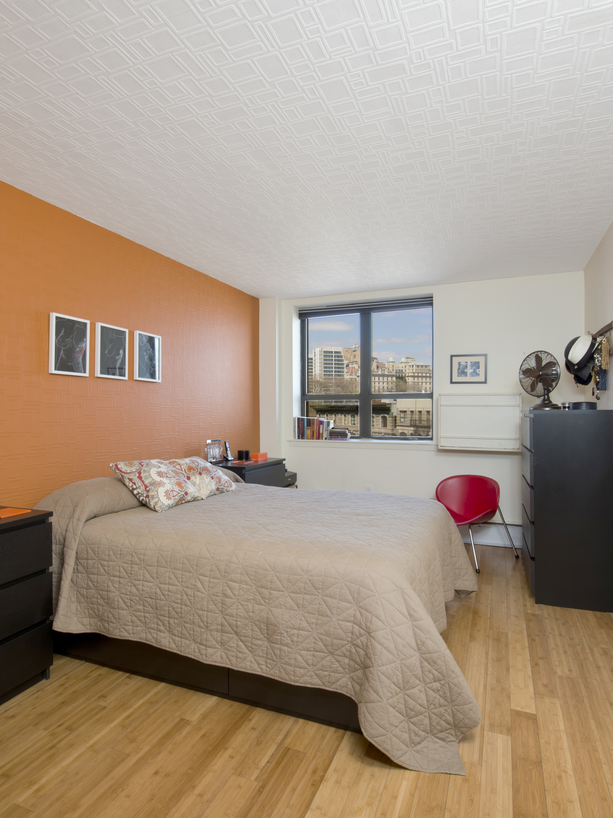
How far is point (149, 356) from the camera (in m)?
3.50
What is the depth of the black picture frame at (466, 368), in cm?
447.8
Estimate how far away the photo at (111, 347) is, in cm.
326.1
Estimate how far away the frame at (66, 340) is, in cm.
294.1
